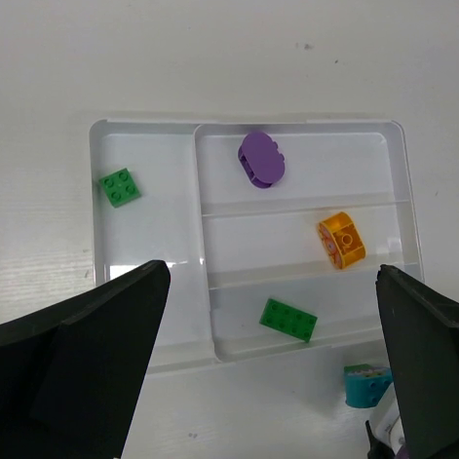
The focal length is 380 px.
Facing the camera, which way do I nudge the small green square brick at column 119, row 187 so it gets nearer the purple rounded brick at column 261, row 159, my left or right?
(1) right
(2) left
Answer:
(2) left
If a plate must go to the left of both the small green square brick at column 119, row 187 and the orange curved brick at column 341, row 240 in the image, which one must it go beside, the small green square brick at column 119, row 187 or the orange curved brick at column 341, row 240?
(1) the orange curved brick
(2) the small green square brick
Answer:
(2) the small green square brick
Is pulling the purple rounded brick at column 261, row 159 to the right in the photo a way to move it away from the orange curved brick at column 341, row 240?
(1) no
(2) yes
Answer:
(1) no
